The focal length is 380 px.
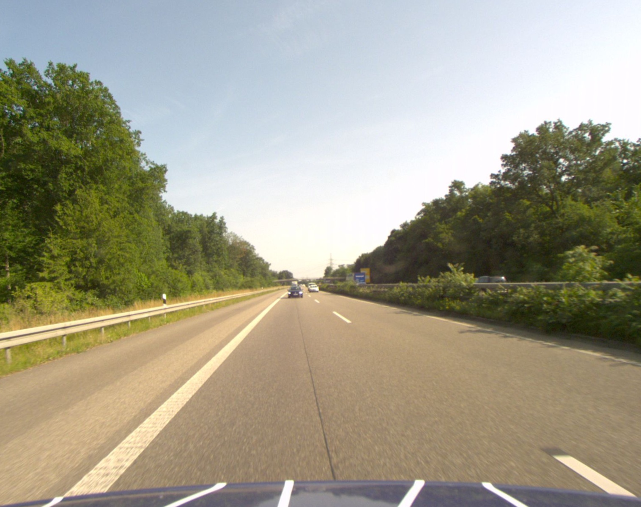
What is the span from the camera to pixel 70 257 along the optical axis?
96.4 ft

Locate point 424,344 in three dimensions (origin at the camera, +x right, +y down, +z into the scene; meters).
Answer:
(2.66, 2.40, 10.08)

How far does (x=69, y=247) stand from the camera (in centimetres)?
3058

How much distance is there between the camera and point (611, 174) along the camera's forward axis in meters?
65.2

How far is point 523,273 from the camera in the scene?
57575 mm

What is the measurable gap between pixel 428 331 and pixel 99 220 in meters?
29.1

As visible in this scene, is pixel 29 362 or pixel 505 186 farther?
pixel 505 186

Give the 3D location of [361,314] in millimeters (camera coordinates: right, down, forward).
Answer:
(1967, 3172, 19584)

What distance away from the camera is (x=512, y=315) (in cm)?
1272

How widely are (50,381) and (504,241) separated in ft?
199

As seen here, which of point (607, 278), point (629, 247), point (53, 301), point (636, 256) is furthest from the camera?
point (629, 247)

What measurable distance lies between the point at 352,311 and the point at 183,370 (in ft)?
51.2

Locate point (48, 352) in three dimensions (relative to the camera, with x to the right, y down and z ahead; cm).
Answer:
(-647, 234, 844)

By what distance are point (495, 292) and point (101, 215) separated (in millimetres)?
29944

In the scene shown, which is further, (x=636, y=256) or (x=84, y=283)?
(x=636, y=256)

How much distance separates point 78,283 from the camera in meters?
31.9

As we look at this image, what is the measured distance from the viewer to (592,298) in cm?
979

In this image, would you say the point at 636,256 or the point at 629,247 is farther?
the point at 629,247

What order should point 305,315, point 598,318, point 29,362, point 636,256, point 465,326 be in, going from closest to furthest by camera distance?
point 29,362 → point 598,318 → point 465,326 → point 305,315 → point 636,256

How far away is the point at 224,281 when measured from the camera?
77671 millimetres

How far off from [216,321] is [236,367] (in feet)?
35.3

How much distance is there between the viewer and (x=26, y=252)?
114ft

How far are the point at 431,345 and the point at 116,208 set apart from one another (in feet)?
104
